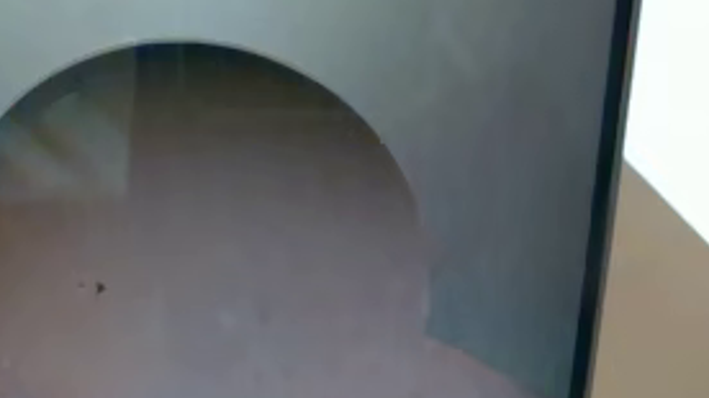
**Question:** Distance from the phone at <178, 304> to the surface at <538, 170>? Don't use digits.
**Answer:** Three centimetres.

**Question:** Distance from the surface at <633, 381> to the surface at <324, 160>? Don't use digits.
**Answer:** Ninety-five centimetres.

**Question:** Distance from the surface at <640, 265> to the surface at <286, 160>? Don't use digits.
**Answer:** Ninety-nine centimetres.

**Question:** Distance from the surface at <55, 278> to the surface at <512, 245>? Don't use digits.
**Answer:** Four centimetres.

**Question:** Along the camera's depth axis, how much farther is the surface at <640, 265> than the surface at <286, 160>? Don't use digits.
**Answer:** Ninety-three centimetres.

